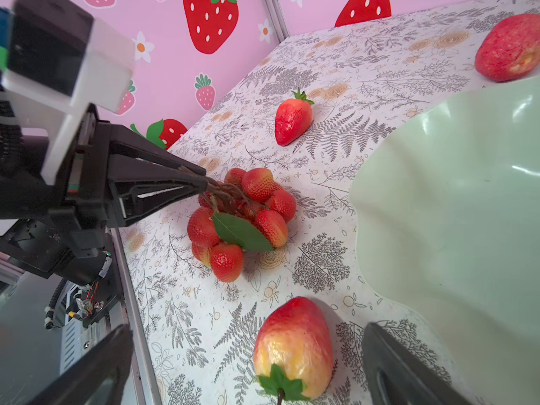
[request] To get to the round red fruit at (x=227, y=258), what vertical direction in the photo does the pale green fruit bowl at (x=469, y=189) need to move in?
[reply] down
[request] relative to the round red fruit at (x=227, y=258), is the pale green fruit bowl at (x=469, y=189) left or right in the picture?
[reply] right
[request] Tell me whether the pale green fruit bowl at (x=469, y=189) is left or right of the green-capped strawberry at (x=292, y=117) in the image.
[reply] right
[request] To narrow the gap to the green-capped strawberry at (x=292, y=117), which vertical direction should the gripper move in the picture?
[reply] up
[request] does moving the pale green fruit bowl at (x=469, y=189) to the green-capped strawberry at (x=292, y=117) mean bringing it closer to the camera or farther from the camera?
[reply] farther
